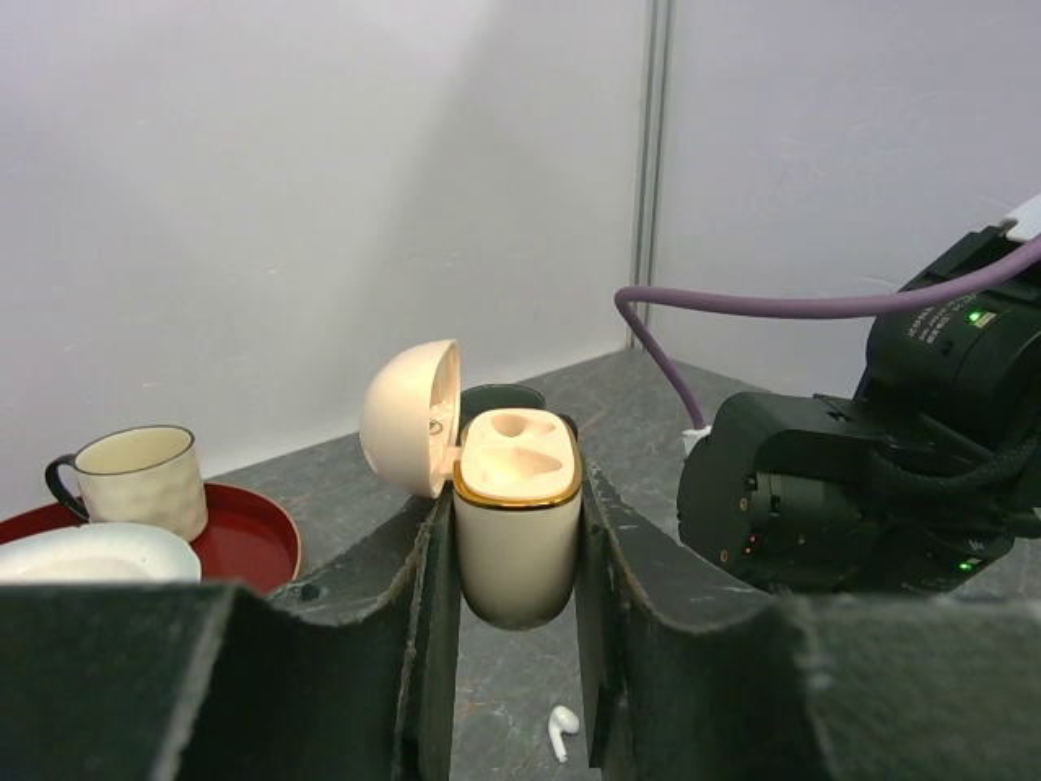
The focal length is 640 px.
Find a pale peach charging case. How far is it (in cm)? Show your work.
Location: (514, 471)
Opposite edges: (404, 353), (570, 588)
Size in the image = sqrt((570 - 404)^2 + (588 - 353)^2) = 288 px
Real size: about 5.1 cm
Depth = focal length * real size / size in the image = 640 * 5.1 / 288 = 11.3 cm
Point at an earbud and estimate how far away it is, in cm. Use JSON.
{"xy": [561, 719], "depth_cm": 38.0}
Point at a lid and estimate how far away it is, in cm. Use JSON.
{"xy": [410, 414], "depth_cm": 10.3}
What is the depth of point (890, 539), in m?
0.234
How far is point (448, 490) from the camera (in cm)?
12.0
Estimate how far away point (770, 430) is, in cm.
22.0
